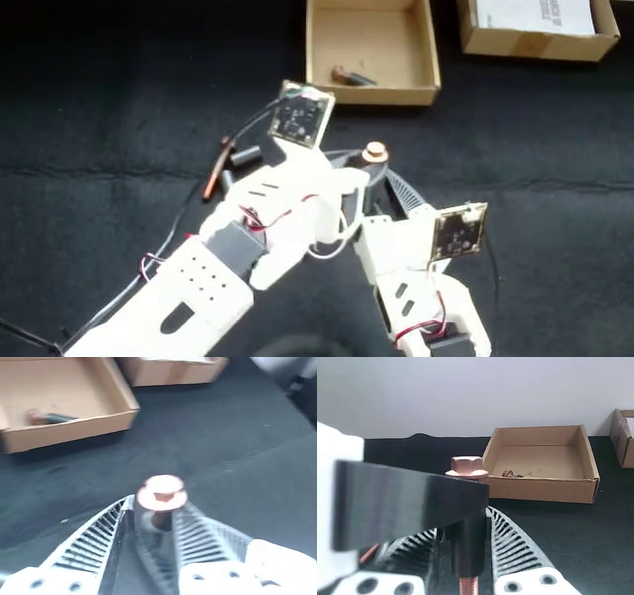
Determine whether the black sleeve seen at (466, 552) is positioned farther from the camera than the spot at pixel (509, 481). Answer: no
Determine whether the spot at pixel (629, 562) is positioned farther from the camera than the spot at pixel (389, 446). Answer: no
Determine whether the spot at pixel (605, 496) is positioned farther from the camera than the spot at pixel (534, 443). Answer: no
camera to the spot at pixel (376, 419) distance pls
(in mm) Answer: Roughly 525 millimetres.
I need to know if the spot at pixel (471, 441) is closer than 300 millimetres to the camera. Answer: no
